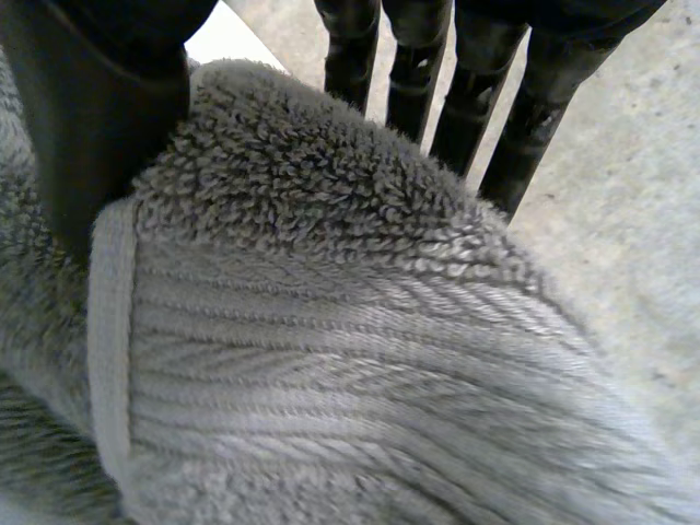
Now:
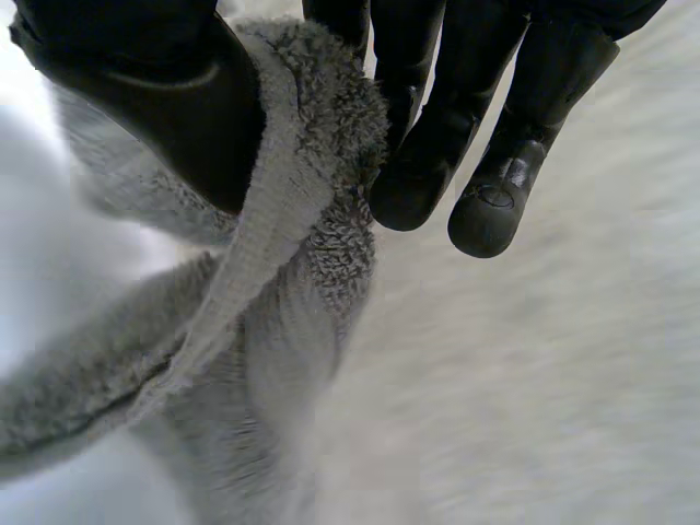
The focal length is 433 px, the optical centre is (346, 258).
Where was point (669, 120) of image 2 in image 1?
out of view
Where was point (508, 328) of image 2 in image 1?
out of view
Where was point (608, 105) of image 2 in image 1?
out of view
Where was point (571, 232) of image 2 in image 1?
out of view
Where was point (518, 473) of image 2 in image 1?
out of view
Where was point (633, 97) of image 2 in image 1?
out of view
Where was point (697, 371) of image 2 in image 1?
out of view
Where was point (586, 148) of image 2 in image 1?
out of view
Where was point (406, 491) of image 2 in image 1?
[642, 285]
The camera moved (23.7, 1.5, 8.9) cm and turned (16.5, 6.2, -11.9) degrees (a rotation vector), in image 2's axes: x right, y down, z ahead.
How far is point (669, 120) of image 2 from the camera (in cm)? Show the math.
Same point in image 1: out of view, so can't triangulate
Depth ~ 50.9 cm
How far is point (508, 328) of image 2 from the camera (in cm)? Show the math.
Same point in image 1: out of view, so can't triangulate
Depth ~ 49.7 cm
